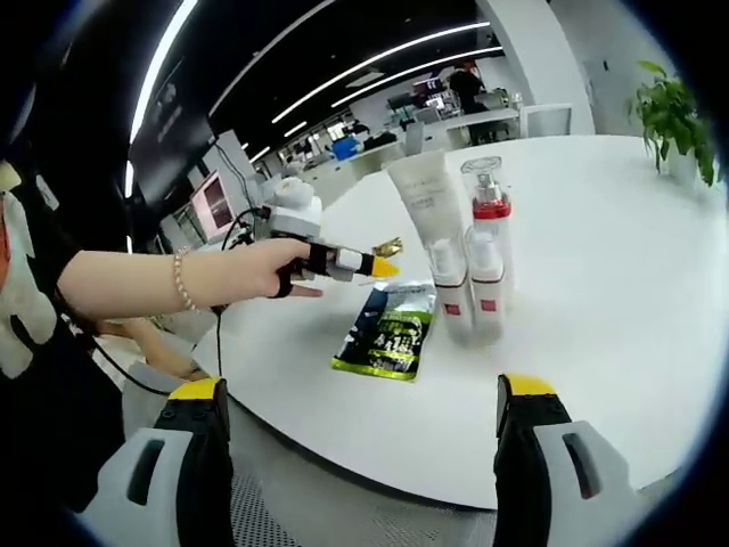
(1) Okay, the white tube at [431, 234] versus the green sachet at [385, 333]: which one's closer to the camera?
Solution: the white tube
(2) For this image, determine the depth of the spot at pixel [293, 300]. No need to be exact. Don't use digits.
Solution: four hundred ninety-one millimetres
(3) Who's closer to the camera, the spot at pixel [202, 278] or the spot at pixel [535, 256]?
Solution: the spot at pixel [202, 278]
(4) Given 2000 millimetres, is the spot at pixel [352, 68] nearer the camera than that?
Solution: no
